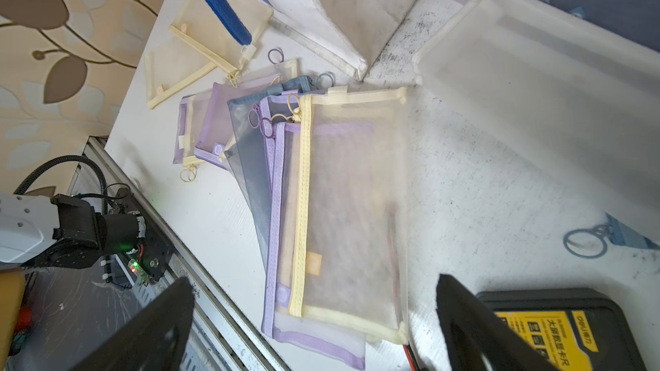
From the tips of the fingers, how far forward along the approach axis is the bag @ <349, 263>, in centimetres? 14.0 cm
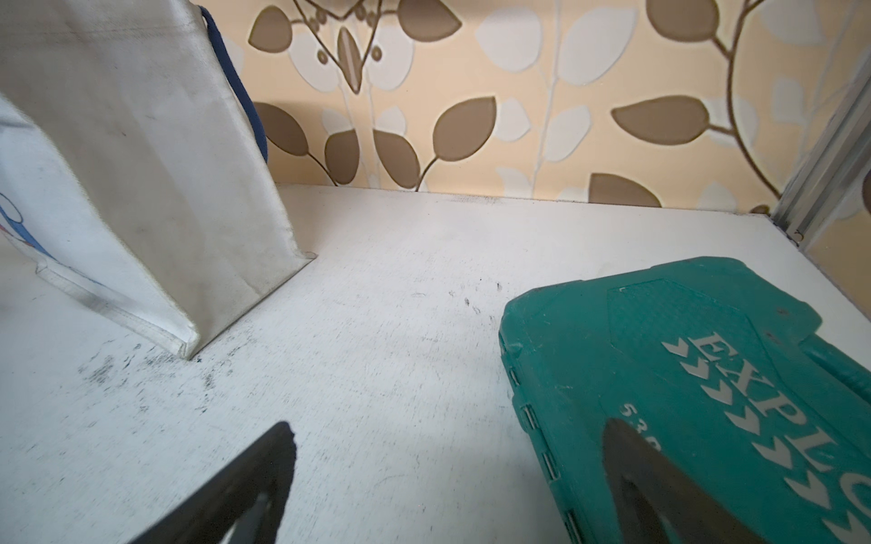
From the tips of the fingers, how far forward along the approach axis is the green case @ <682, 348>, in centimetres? 7.8 cm
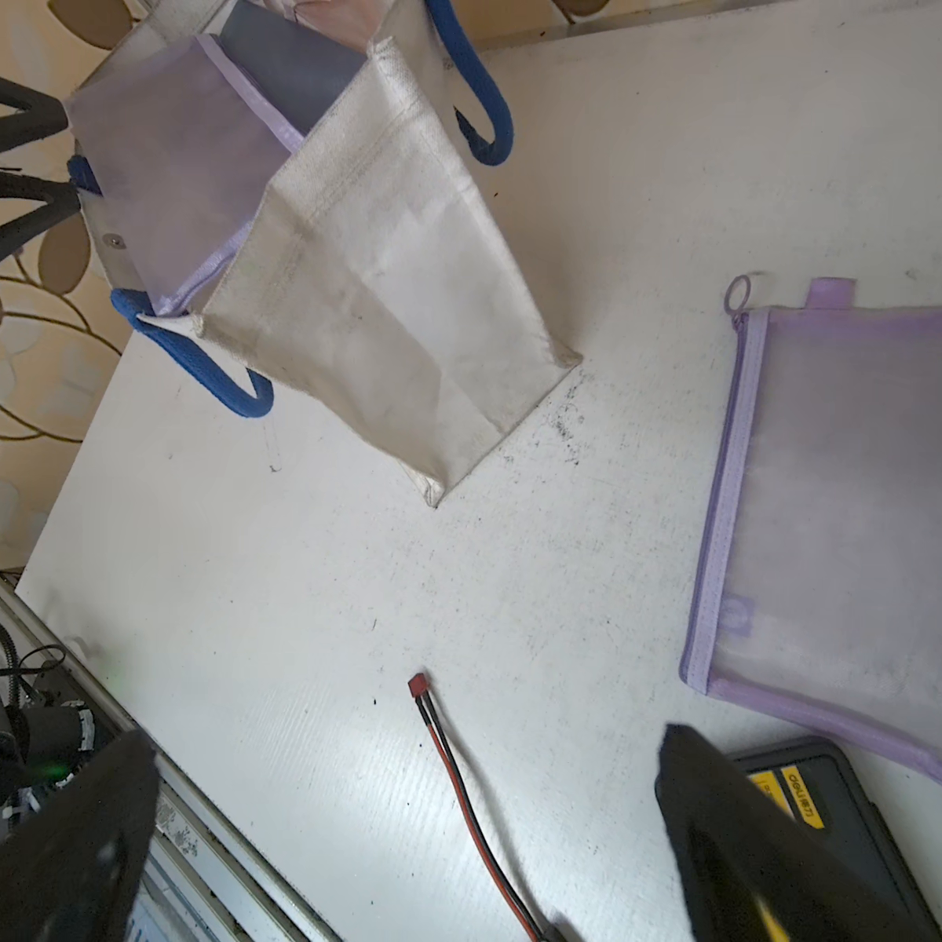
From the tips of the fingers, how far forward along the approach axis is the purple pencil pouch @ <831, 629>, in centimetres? 15.4 cm
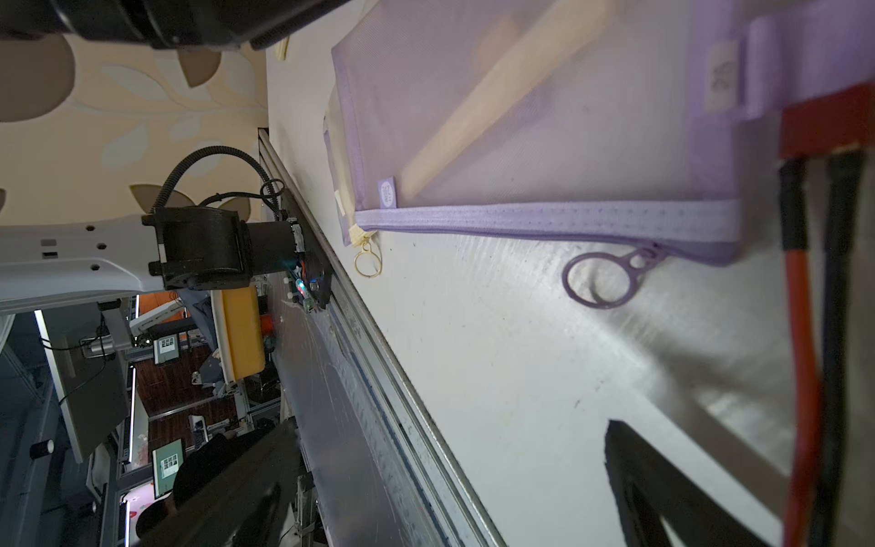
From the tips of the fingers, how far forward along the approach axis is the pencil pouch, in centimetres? 7.1 cm
